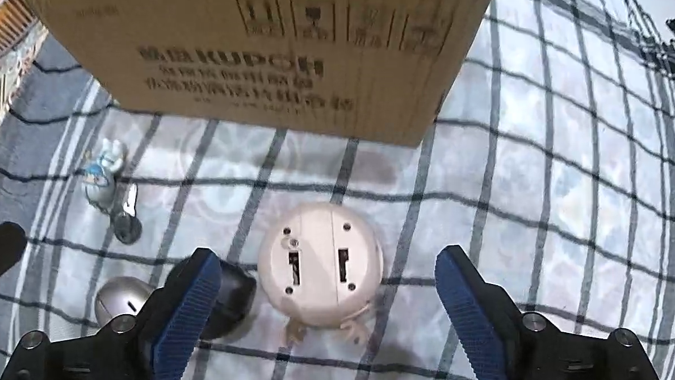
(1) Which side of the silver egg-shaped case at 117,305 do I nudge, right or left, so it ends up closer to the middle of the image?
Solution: left
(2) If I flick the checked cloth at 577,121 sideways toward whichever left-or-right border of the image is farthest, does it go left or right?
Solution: left
